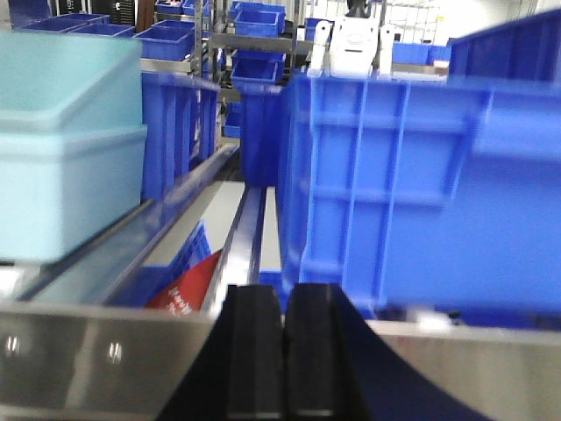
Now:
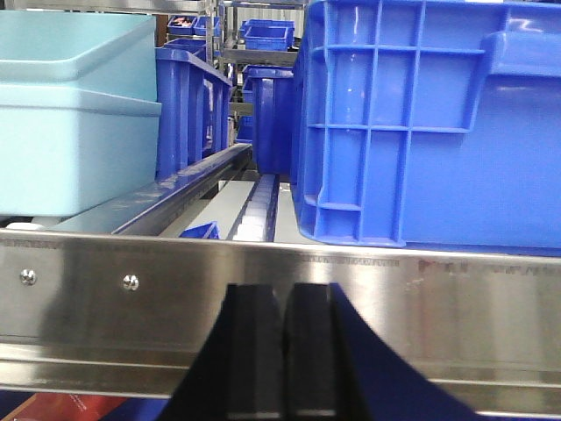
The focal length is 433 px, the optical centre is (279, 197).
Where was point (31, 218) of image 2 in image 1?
[13, 263]
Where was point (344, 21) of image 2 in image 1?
[330, 97]
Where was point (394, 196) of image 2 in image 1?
[376, 258]
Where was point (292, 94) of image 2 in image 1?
[280, 109]
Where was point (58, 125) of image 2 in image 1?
[41, 178]
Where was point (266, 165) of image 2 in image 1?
[252, 177]
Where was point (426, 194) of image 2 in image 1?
[406, 258]
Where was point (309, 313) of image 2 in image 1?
on the gripper
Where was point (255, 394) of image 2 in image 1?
on the gripper
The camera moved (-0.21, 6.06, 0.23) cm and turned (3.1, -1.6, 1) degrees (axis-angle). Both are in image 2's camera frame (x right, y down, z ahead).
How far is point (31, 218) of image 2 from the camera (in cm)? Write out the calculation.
In image 1: (13, 263)
Lens distortion: small
With the camera's turn undone = (13, 263) rotated by (-3.1, 1.6, -1) degrees = (28, 290)
Shift in y = 290 - 218 = 72 px
Pixels from centre = 290 - 197 = 93 px
Depth = (focal length × move down - pixels from centre × move ahead) / shift = (433 × 6.06 - 93 × 0.23) / 72 = (2623.98 - 21.39) / 72 = 2602.59 / 72 = 36.1 cm
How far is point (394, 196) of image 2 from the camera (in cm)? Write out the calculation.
In image 1: (376, 258)
Lens distortion: small
With the camera's turn undone = (376, 258) rotated by (-3.1, 1.6, -1) degrees = (391, 281)
Shift in y = 281 - 196 = 85 px
Pixels from centre = 281 - 197 = 84 px
Depth = (focal length × move down - pixels from centre × move ahead) / shift = (433 × 6.06 - 84 × 0.23) / 85 = (2623.98 - 19.32) / 85 = 2604.66 / 85 = 30.6 cm
